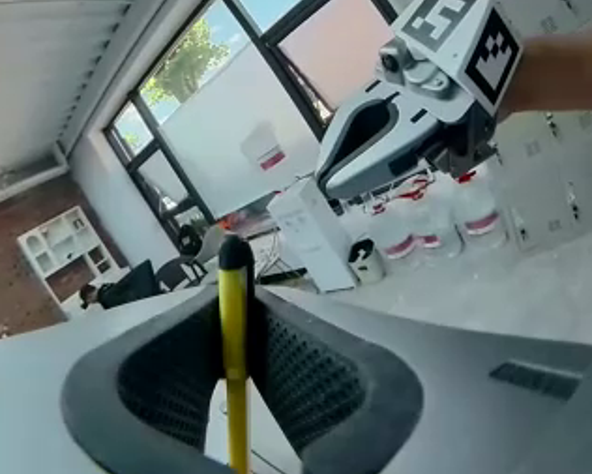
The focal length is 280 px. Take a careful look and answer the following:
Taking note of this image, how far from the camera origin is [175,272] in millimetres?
3536

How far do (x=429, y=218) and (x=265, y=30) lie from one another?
7.111ft

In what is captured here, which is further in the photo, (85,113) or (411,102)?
(85,113)

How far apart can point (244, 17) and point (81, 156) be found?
3657 mm

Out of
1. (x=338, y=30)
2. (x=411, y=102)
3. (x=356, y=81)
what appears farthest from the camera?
(x=356, y=81)

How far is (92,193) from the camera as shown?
417.8cm

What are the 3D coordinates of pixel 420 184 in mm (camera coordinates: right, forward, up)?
(942, 2089, 355)

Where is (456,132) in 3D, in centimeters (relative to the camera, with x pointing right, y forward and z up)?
(13.0, 20.6, 7.5)

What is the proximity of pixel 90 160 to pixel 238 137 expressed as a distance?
2.736 metres

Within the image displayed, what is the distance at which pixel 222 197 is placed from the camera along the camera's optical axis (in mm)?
3644

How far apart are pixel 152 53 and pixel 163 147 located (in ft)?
4.296

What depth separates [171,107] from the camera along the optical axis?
10.017 ft

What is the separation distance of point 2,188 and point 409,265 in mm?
5417

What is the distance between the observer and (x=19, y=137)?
8.489 feet

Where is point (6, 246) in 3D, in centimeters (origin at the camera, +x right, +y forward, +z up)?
(-442.7, 315.6, -49.7)

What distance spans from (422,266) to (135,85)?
12.733ft

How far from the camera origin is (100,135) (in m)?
3.579

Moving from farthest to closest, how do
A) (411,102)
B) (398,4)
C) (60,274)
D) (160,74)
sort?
1. (60,274)
2. (160,74)
3. (398,4)
4. (411,102)

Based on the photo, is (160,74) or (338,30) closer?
(338,30)

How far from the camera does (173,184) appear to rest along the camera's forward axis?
383.5cm

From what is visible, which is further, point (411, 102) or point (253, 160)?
point (253, 160)

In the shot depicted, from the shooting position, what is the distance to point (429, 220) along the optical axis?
206.2 centimetres

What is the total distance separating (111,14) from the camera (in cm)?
176.8
